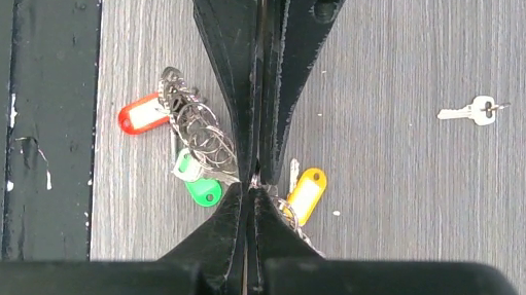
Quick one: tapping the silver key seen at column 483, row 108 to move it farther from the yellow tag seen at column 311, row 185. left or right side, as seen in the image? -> Left.
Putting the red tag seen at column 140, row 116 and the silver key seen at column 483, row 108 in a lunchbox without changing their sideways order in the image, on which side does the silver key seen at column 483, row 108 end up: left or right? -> Right.
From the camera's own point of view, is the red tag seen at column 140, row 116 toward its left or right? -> Left.
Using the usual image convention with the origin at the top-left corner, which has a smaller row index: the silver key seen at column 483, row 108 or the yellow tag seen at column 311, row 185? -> The silver key.
